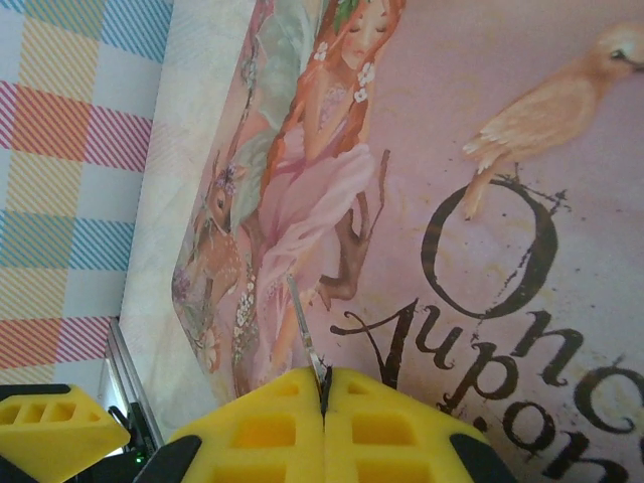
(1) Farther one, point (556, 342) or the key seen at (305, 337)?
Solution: The key seen at (305, 337) is more distant.
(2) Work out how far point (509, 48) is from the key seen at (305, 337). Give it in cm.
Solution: roughly 8.4 centimeters
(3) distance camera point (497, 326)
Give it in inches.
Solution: Roughly 2.8 inches from the viewpoint.
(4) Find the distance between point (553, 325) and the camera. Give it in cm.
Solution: 6.4 centimeters, roughly.
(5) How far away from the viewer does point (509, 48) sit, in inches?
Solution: 2.9 inches, roughly.
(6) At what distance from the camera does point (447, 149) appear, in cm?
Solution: About 8.2 centimeters from the camera.
